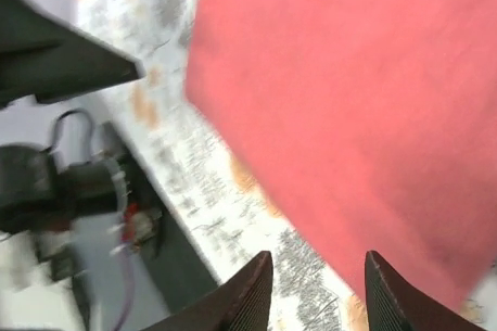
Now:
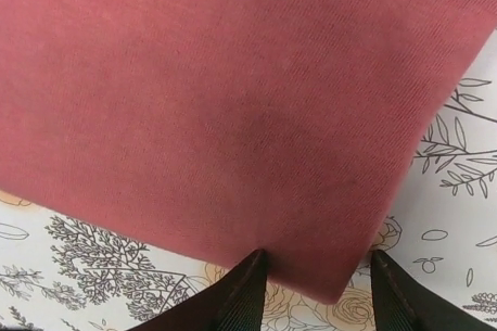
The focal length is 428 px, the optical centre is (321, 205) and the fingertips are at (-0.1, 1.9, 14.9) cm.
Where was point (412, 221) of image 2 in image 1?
[495, 317]
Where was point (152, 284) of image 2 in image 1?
[318, 296]
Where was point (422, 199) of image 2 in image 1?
out of view
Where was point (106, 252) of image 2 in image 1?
[303, 261]
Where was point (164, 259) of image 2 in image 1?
[331, 279]
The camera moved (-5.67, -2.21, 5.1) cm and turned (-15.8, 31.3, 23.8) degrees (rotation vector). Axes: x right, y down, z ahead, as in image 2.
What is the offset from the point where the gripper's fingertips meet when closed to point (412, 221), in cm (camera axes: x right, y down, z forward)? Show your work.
Same point in image 1: (495, 317)
Lens distortion: small
With the camera's turn undone = (495, 317) rotated by (15.8, -31.3, -23.8) degrees = (260, 168)
Disparity in x = 260 - 412 = -152 px
Pixels from centre = 260 - 321 = -61 px
Depth = (focal length * move right - pixels from centre * move ahead) / disparity = (428 * (-5.67) - (-61) * 5.1) / (-152) = (-2426.76 - (-311.1)) / (-152) = -2115.66 / (-152) = 13.9 cm
Right of the camera = (x - centre x) * depth / focal length = (412 - 321) * 13.9 / 428 = 3.0 cm
Down from the camera = (y - centre y) * depth / focal length = (221 - 205) * 13.9 / 428 = 0.5 cm
From the fingertips = (right, down, depth) - fingertips = (3.0, 0.5, 13.9) - (-0.1, 1.9, 14.9) = (3.1, -1.4, -1.0) cm
If I closed now, would that point be between the fingertips? maybe
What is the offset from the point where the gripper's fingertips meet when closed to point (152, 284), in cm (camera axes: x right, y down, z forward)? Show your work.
Same point in image 1: (318, 296)
Lens distortion: small
With the camera's turn undone = (318, 296) rotated by (15.8, -31.3, -23.8) degrees = (85, 228)
Disparity in x = 85 - 152 = -67 px
Pixels from centre = 85 - 321 = -236 px
Depth = (focal length * move right - pixels from centre * move ahead) / disparity = (428 * (-5.67) - (-236) * 5.1) / (-67) = (-2426.76 - (-1203.6)) / (-67) = -1223.16 / (-67) = 18.3 cm
Right of the camera = (x - centre x) * depth / focal length = (152 - 321) * 18.3 / 428 = -7.2 cm
Down from the camera = (y - centre y) * depth / focal length = (284 - 205) * 18.3 / 428 = 3.4 cm
From the fingertips = (right, down, depth) - fingertips = (-7.2, 3.4, 18.3) - (-0.1, 1.9, 14.9) = (-7.1, 1.5, 3.4) cm
If I closed now, would that point be between the fingertips? no
